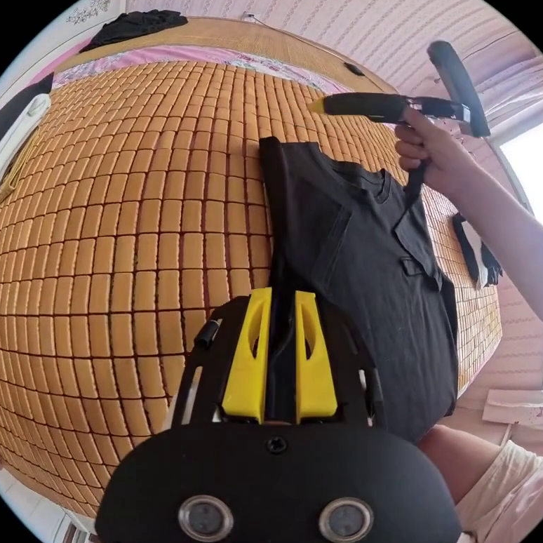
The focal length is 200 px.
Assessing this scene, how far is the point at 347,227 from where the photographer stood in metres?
0.287

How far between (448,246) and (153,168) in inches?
28.20

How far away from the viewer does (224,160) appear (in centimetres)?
24.2

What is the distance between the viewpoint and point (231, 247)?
0.707 feet

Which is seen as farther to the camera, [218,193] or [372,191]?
[372,191]

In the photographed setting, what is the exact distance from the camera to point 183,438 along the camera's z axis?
4.2 centimetres

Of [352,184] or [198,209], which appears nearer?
[198,209]

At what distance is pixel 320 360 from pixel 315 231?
21.1 cm

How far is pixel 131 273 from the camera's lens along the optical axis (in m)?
0.171

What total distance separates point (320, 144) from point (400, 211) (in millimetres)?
219

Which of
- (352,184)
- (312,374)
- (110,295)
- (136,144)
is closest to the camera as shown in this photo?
(312,374)

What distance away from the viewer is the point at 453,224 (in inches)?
19.45

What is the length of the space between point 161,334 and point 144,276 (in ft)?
0.198

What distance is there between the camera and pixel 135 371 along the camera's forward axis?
5.72 inches

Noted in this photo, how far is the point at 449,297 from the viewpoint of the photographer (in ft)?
1.125

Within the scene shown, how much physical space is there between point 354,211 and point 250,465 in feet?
1.113

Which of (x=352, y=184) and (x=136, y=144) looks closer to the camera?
(x=136, y=144)

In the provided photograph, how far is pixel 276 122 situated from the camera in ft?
1.015

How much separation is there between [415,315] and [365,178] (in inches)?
10.70

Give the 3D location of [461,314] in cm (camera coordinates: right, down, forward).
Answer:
(53.3, 10.8, 38.3)

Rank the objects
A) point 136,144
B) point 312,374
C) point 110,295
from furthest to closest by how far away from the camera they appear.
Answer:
point 136,144, point 110,295, point 312,374

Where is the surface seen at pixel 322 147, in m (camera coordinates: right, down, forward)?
(0.093, -0.238, 0.331)

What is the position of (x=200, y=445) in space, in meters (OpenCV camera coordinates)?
(-0.022, 0.049, 0.041)
